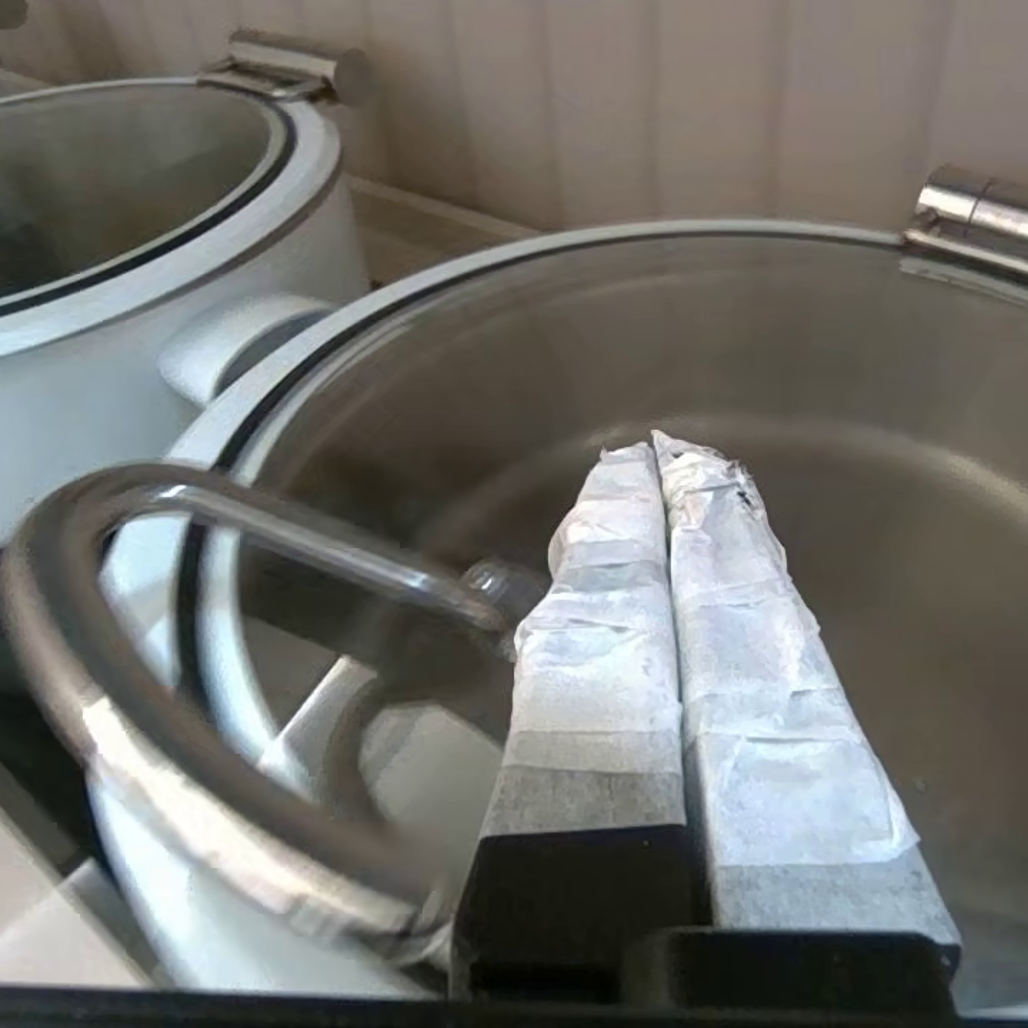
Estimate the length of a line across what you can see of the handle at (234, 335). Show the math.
Actual span ~ 6.5 cm
Endpoints: (170, 384), (289, 294)
Span in pixels = sqrt((289 - 170)**2 + (384 - 294)**2) = 149 px
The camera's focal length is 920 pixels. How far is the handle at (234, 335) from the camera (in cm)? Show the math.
Distance from the camera = focal length * actual span / span in pixels = 920 * 6.5 / 149 = 40.1 cm
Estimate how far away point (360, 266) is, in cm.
52.4
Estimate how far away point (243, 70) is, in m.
0.562
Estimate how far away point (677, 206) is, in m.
0.514
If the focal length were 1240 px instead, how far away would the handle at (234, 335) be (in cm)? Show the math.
Distance from the camera = focal length * actual span / span in pixels = 1240 * 6.5 / 149 = 54.1 cm
